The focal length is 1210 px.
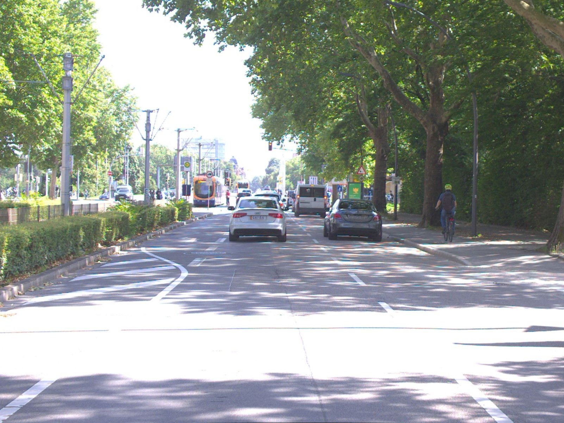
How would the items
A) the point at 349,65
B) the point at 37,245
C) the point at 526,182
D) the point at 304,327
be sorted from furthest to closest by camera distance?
the point at 349,65 > the point at 526,182 > the point at 37,245 > the point at 304,327

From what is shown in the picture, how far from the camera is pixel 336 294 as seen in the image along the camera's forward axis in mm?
18531

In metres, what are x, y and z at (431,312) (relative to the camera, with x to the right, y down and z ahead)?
(2.02, 1.35, 16.25)

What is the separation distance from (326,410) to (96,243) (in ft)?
64.1

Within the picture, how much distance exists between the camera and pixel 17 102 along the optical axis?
7534cm

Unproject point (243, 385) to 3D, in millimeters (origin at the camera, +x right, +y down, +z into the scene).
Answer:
(-308, 1383, 9696)

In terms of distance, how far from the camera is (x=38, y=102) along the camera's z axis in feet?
258

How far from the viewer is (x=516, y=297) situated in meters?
19.1

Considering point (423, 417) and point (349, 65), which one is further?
point (349, 65)

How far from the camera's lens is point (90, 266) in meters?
25.1

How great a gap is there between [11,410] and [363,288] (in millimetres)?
11780

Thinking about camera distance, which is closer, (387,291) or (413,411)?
(413,411)

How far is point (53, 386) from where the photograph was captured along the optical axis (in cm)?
951

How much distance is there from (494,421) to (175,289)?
11377 mm

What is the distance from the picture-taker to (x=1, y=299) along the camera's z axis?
1665 cm

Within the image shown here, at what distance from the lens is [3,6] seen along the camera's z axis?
2457 inches

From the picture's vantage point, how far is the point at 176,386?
9563 millimetres

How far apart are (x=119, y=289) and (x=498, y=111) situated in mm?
28048

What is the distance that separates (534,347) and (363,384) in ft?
11.5

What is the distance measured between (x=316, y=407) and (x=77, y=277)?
46.4ft

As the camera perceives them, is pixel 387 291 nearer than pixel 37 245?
Yes

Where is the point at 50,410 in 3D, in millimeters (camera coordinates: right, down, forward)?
(-1615, 1376, 8438)

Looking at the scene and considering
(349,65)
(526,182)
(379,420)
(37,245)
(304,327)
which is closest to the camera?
(379,420)
